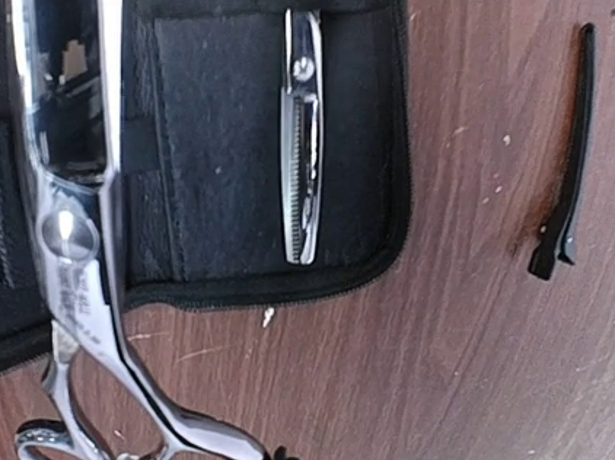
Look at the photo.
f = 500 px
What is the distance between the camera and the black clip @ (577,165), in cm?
I'd estimate 20.2 centimetres.
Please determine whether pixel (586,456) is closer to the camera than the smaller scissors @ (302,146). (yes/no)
No
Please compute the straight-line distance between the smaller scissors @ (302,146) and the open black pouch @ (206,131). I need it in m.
0.033 metres or so.
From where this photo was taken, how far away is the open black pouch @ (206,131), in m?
I'd estimate 0.158 metres.
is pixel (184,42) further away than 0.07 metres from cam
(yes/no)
Yes
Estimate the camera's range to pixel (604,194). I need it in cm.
22.4 centimetres, roughly.
